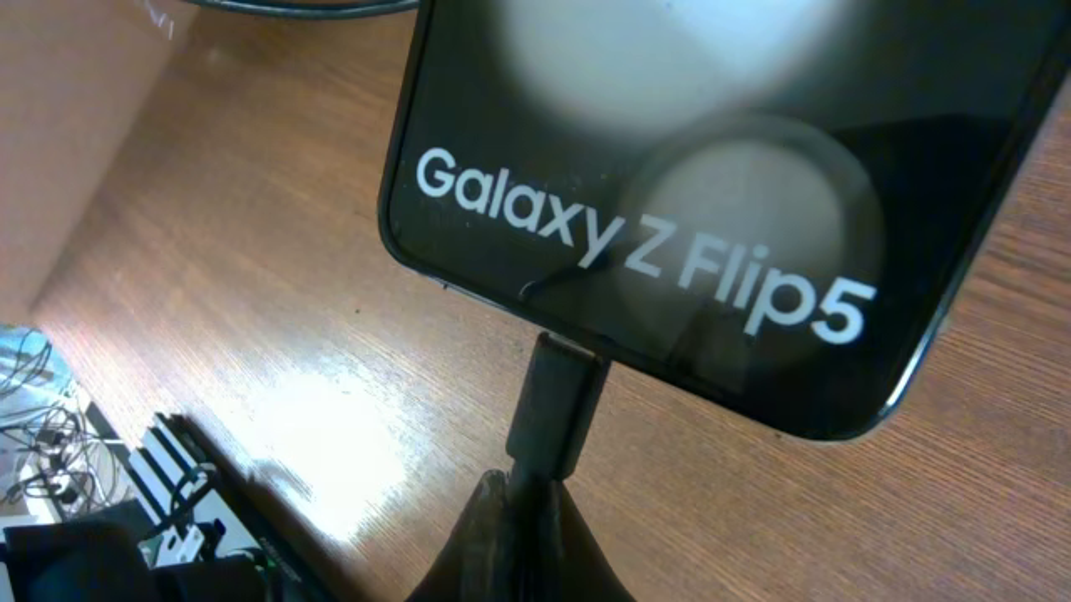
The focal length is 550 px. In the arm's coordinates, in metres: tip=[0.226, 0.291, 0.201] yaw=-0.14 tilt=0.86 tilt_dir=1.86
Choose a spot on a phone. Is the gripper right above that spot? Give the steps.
Phone: pixel (700, 176)
Going straight down, the gripper lands at: (714, 490)
Gap right in the picture ≈ 0.037 m (measured in the arm's xy plane; from this camera angle, the point appears left of the landing spot)
Gap up in the picture ≈ 0.038 m
Picture right, in the arm's axes = (cos(yaw), sin(yaw)) = (cos(-0.14), sin(-0.14)) = (0.990, -0.140)
Picture up, in the arm's axes = (-sin(yaw), cos(yaw)) = (0.140, 0.990)
Move = gap right × picture right + gap up × picture up = 0.037 × (0.990, -0.140) + 0.038 × (0.140, 0.990) = (0.042, 0.032) m
New position = tip + move = (0.226, 0.291) + (0.042, 0.032) = (0.268, 0.323) m
Distance to move = √(0.042² + 0.032²) = 0.053 m
Lined up (within 0.02 m)? 0.053 ≥ 0.02, so no
